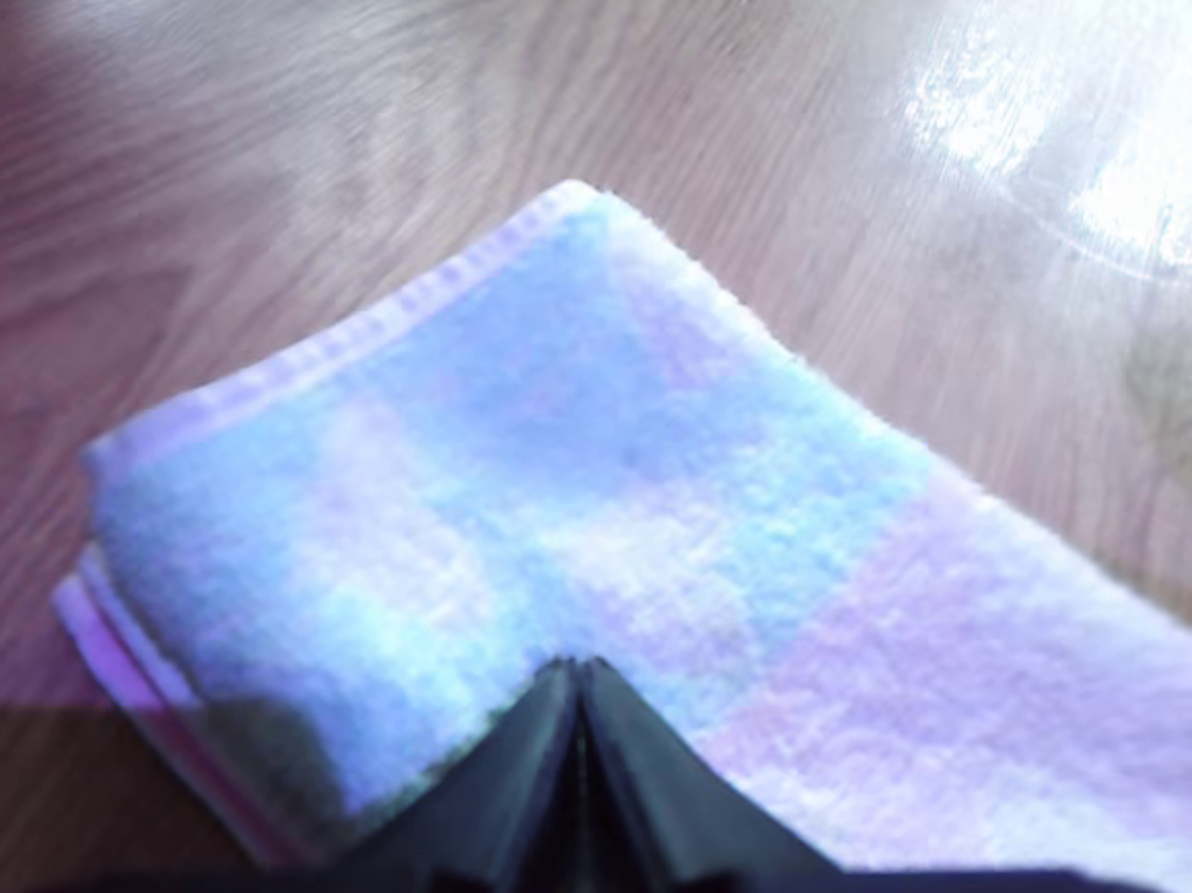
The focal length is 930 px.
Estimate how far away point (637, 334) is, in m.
0.18
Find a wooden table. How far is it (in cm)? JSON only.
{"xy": [186, 167], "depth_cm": 18.6}
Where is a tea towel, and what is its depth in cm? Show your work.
Location: (575, 579)
Opposite edges: (93, 502), (1089, 561)
Apparent size = sqrt((1089 - 93)**2 + (561 - 502)**2) = 998 px
Actual size ~ 17.0 cm
Depth = focal length * actual size / apparent size = 930 * 17.0 / 998 = 15.8 cm
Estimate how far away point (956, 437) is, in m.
0.20
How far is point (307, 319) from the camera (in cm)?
17.2
